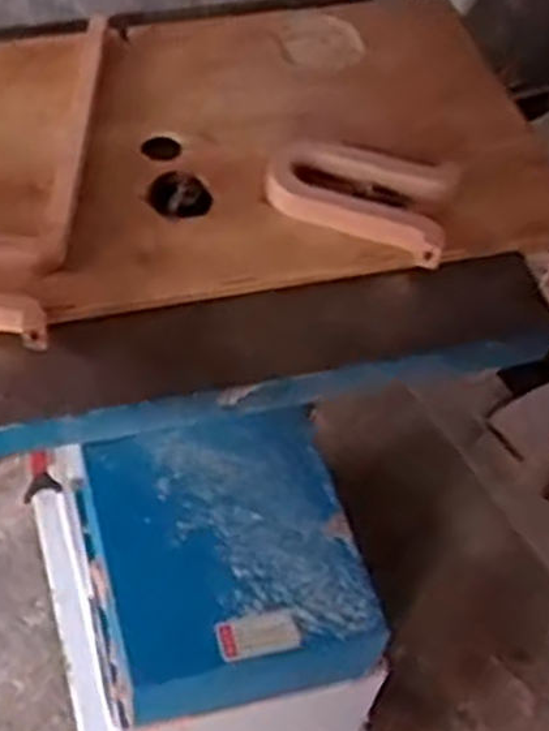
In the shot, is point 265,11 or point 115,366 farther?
point 265,11

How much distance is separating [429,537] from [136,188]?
35.74 inches

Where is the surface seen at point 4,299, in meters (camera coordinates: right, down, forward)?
(-0.238, -0.059, 0.885)

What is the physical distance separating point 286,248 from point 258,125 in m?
0.179

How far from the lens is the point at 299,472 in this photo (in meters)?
1.181

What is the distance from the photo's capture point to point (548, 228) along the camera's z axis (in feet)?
3.615

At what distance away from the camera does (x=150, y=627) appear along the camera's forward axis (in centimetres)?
107.8

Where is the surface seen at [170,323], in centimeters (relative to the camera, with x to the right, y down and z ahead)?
(-10.0, -4.0, 97.2)

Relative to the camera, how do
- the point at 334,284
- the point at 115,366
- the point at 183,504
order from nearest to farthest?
the point at 115,366 → the point at 334,284 → the point at 183,504

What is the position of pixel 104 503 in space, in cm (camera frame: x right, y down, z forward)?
(-18.5, 15.0, 109.9)

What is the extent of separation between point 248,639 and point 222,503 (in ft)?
0.530

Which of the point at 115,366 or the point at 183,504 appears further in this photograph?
the point at 183,504

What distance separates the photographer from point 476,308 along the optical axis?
1062 millimetres

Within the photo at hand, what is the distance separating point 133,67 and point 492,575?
101.6 centimetres

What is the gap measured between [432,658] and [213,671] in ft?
2.006

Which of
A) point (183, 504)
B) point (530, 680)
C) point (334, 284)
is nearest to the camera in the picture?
point (334, 284)

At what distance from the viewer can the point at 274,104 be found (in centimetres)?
115.3

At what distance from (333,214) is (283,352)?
5.70 inches

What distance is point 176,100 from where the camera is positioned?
112.7 centimetres

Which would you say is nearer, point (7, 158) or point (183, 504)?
point (7, 158)

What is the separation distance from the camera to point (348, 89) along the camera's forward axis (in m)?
1.180

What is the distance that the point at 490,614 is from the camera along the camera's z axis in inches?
65.33

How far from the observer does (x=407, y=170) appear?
1.075 m
